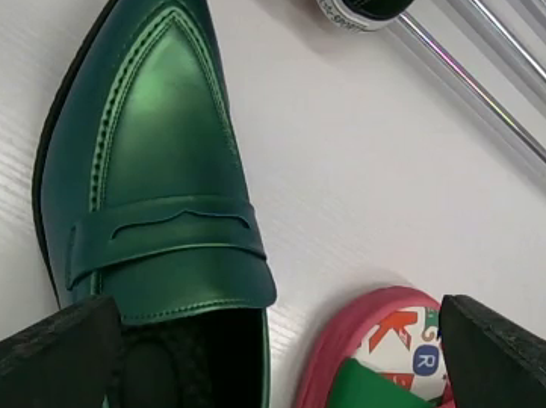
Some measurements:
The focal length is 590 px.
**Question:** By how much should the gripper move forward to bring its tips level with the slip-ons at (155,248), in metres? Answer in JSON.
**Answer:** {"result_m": 0.086}

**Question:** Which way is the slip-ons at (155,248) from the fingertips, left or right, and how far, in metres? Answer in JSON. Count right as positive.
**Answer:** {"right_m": -0.060}

